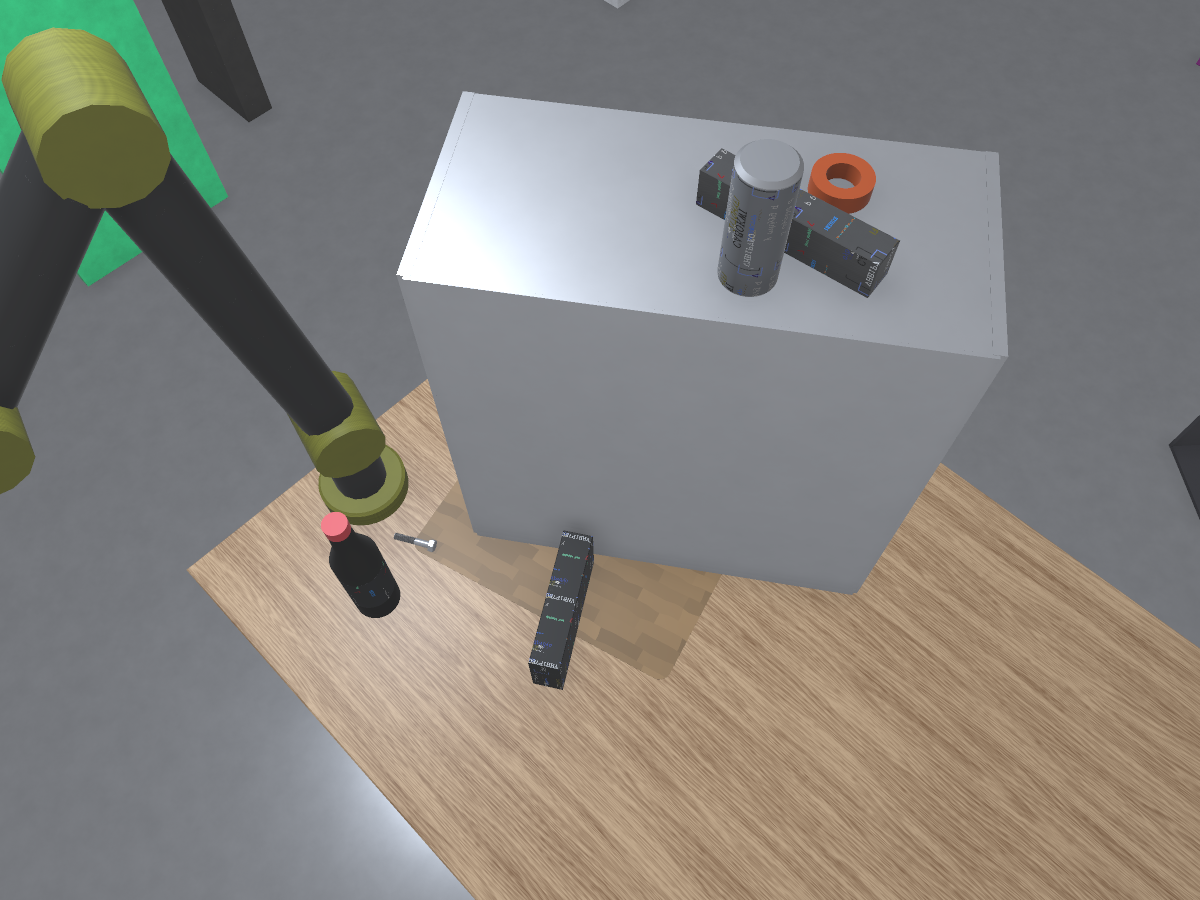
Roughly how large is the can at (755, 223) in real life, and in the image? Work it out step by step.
Actual span ≈ 13.6 cm
Opposite edges: (740, 295), (774, 140)
Span in pixels = √((774 - 740)² + (295 - 140)²) = 159 px
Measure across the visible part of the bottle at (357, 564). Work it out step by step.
Actual span ≈ 5.8 cm
Opposite edges: (336, 576), (379, 552)
Span in pixels = √((379 - 336)² + (576 - 552)²) = 49 px
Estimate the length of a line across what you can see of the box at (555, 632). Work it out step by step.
Actual span ≈ 19.4 cm
Opposite edges: (543, 685), (580, 534)
Span in pixels = √((580 - 543)² + (685 - 534)²) = 155 px
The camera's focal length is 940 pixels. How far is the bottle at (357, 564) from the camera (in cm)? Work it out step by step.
Distance = focal length · actual span / span in pixels = 940 · 5.8 / 49 = 111.3 cm
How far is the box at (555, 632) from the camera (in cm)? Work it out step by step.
Distance = focal length · actual span / span in pixels = 940 · 19.4 / 155 = 117.7 cm
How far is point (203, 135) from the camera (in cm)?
293.6
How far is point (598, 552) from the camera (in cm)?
127.9
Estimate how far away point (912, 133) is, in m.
2.915
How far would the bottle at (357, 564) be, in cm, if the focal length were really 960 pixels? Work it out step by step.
Distance = focal length · actual span / span in pixels = 960 · 5.8 / 49 = 113.6 cm
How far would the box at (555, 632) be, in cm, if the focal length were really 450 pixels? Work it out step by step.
Distance = focal length · actual span / span in pixels = 450 · 19.4 / 155 = 56.3 cm
